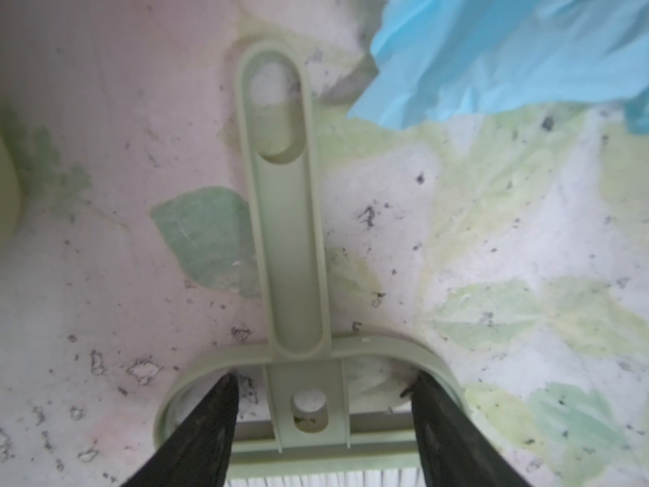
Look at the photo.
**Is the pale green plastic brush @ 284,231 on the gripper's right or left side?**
left

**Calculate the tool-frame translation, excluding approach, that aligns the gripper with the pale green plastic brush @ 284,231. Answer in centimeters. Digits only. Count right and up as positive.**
(-1.1, 5.3)

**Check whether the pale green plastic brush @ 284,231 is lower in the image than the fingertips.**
no

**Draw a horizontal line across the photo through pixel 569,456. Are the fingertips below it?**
no

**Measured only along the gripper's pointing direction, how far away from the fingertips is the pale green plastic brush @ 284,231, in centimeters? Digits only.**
1.0

